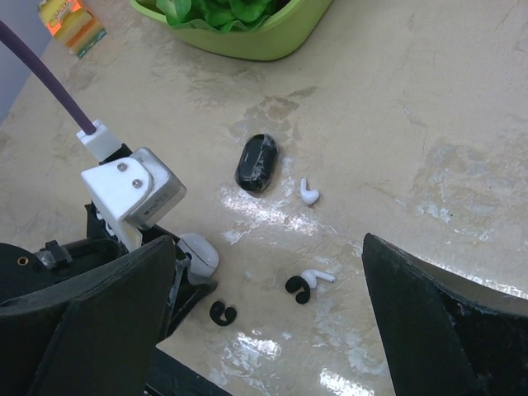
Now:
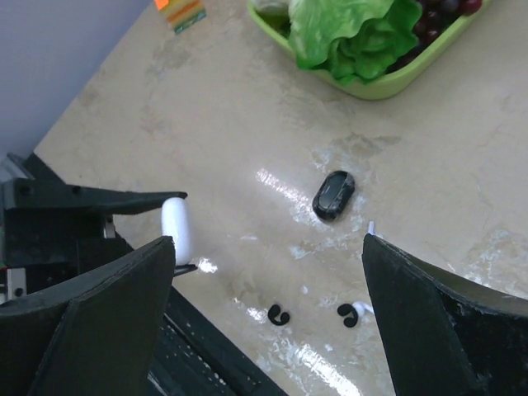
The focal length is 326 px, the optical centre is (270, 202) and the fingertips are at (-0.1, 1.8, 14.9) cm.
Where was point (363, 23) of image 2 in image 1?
out of view
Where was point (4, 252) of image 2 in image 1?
out of view
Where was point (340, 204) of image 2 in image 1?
[262, 168]
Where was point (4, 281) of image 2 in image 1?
out of view
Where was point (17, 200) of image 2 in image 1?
out of view
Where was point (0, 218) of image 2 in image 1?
out of view
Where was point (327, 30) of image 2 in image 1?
out of view
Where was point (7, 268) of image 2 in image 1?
out of view
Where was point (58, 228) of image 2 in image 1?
out of view
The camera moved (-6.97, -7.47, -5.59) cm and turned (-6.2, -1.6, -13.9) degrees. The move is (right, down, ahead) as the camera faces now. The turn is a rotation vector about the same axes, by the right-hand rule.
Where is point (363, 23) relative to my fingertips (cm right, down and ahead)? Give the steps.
Match in image 1: out of view, so can't triangulate
Estimated depth ≈ 29.6 cm
Right of the camera ≈ 8.5 cm
Down from the camera ≈ -16.5 cm
Offset = (right, down, depth) − fingertips = (8.5, -16.5, 29.6) − (-0.1, 1.8, 14.9) = (8.6, -18.3, 14.7) cm
Would the fingertips close on that exact spot? no
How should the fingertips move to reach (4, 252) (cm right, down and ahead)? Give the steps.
Match in image 1: out of view, so can't triangulate
Estimated depth ≈ 21.5 cm
Right of the camera ≈ -17.8 cm
Down from the camera ≈ 3.3 cm
Offset = (right, down, depth) − fingertips = (-17.8, 3.3, 21.5) − (-0.1, 1.8, 14.9) = (-17.7, 1.5, 6.6) cm
Would the fingertips close on that exact spot? no
